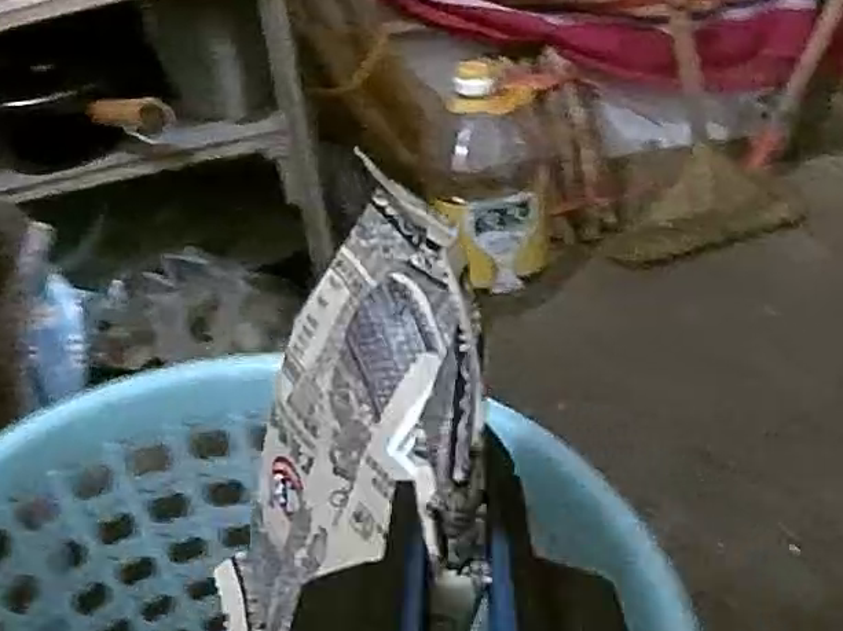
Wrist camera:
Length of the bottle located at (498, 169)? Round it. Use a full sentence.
From one end to the other, the bottle located at (498, 169) is roughly 12 in.
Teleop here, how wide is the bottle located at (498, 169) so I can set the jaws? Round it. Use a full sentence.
The breadth of the bottle located at (498, 169) is about 5 in.
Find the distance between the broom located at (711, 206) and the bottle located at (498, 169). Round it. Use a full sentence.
The Euclidean distance from the broom located at (711, 206) to the bottle located at (498, 169) measures 15 in.
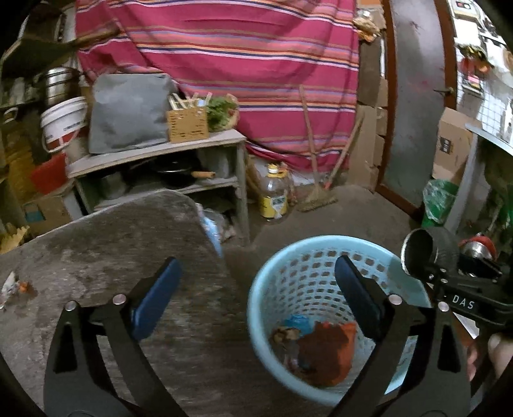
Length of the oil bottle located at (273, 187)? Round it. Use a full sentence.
From one end to the other, the oil bottle located at (273, 187) is roughly 13 in.
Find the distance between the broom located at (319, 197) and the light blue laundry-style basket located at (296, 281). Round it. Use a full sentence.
The Euclidean distance from the broom located at (319, 197) to the light blue laundry-style basket located at (296, 281) measures 42 in.
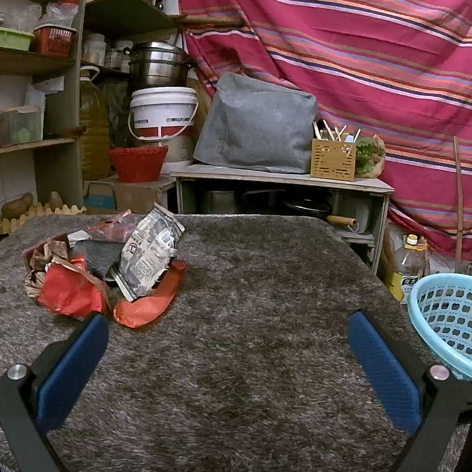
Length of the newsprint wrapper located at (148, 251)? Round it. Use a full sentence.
From one end to the other, the newsprint wrapper located at (148, 251) is roughly 5 in.
